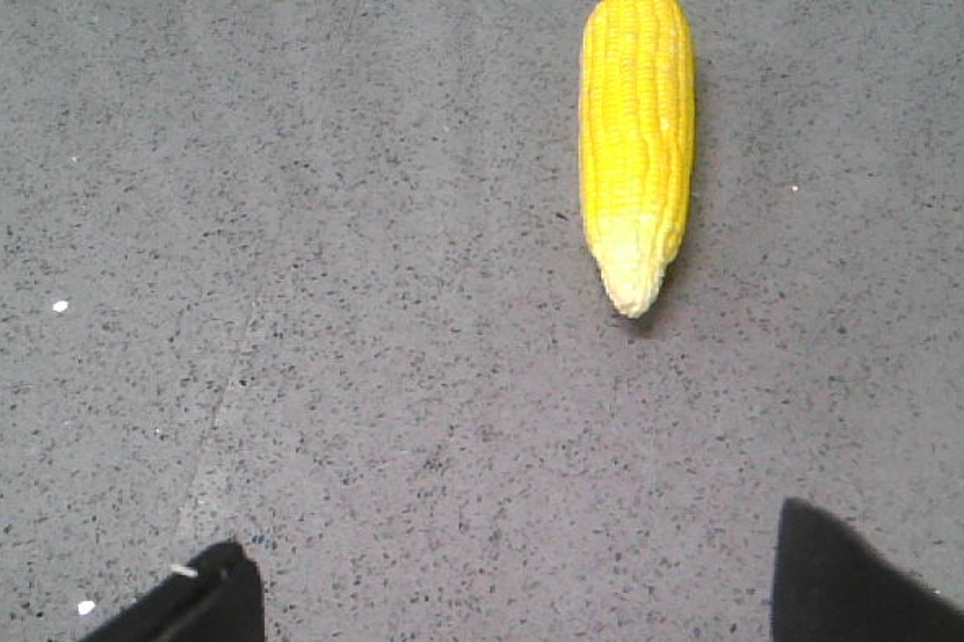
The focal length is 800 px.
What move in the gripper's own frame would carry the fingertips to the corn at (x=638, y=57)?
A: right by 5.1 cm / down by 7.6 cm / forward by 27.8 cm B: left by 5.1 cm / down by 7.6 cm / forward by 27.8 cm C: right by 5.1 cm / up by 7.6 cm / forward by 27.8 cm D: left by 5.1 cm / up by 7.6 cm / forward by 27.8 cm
C
